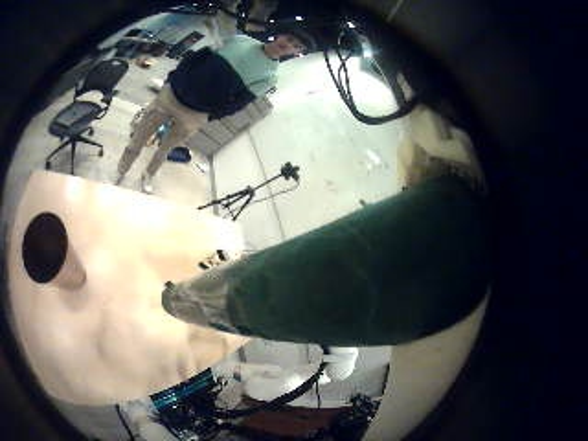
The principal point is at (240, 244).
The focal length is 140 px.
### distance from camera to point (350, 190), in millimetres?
835 millimetres

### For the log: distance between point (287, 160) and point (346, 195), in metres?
0.669 metres

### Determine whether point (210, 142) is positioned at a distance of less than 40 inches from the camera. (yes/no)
No

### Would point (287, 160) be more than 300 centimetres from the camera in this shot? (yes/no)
No

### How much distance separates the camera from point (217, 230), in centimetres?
74.2 centimetres

